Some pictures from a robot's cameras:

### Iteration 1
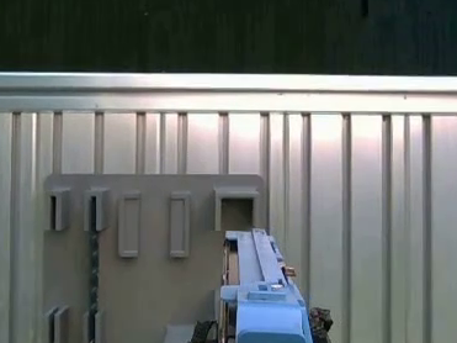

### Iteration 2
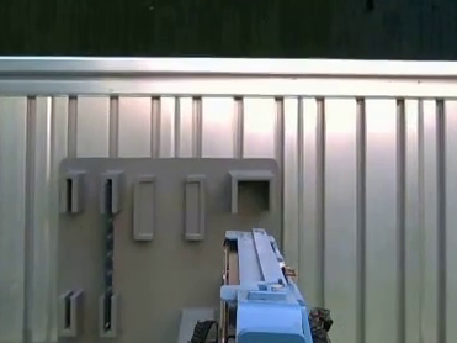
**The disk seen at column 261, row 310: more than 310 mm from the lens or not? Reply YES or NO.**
NO

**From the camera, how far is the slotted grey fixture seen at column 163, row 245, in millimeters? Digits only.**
461

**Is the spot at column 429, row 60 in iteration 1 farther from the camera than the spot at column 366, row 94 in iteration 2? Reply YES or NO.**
YES

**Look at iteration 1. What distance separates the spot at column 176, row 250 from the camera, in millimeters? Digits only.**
455

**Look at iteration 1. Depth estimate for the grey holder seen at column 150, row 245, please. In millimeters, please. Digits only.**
460

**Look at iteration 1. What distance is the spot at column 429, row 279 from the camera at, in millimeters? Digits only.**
479

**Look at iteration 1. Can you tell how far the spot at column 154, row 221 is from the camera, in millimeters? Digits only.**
459

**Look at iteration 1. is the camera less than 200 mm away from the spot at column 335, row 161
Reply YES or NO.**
NO

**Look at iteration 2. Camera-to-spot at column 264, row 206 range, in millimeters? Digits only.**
466

